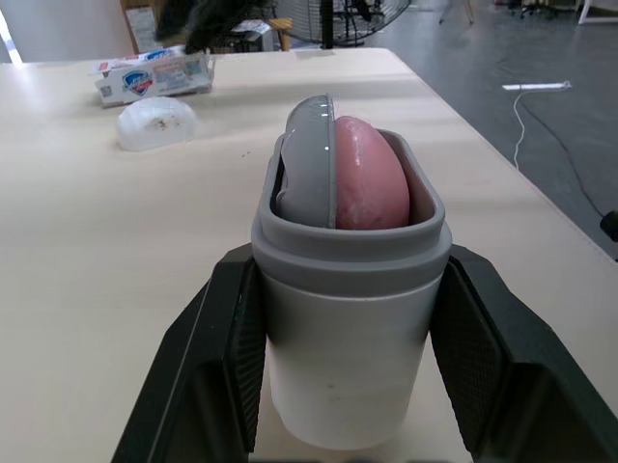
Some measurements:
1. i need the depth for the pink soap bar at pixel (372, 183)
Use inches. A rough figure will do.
3 in.
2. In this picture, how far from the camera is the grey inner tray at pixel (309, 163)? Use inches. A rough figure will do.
3 in.
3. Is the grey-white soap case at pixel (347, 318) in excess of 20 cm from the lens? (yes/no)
No.
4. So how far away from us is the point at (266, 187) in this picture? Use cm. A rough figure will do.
8 cm.
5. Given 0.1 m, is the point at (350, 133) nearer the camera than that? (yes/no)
Yes.
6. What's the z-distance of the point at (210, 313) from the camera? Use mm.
66 mm.
